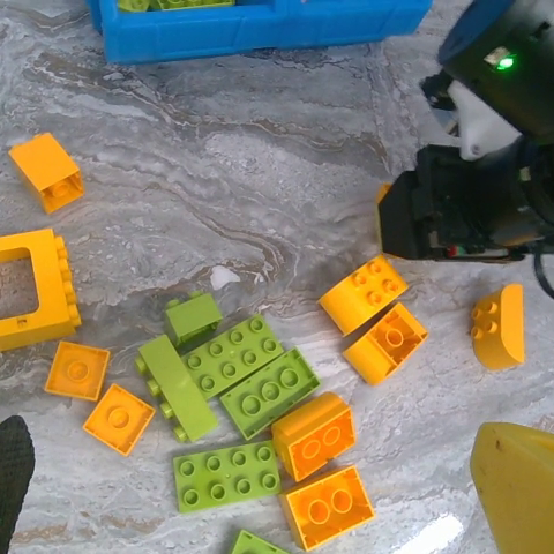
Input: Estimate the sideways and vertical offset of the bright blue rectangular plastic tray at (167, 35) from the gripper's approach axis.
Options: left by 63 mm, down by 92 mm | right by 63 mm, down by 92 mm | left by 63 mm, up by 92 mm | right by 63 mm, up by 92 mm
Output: left by 63 mm, up by 92 mm
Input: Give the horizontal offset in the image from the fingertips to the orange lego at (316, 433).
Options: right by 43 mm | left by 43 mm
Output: right by 43 mm
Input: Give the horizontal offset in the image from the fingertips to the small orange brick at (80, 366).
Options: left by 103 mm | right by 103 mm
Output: left by 103 mm
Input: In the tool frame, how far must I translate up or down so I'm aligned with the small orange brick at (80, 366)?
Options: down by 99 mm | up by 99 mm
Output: down by 99 mm
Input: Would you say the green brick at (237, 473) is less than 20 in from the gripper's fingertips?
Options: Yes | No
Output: Yes
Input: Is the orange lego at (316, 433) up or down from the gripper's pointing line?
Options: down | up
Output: down
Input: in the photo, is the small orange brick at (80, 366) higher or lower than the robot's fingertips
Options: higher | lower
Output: higher
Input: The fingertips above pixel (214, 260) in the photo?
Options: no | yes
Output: no
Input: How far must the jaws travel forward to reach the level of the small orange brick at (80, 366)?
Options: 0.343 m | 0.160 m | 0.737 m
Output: 0.160 m
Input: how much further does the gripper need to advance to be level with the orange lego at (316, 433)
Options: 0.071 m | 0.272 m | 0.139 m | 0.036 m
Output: 0.139 m
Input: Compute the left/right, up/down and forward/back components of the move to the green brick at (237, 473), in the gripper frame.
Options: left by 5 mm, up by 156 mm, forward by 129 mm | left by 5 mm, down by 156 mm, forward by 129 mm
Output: left by 5 mm, down by 156 mm, forward by 129 mm
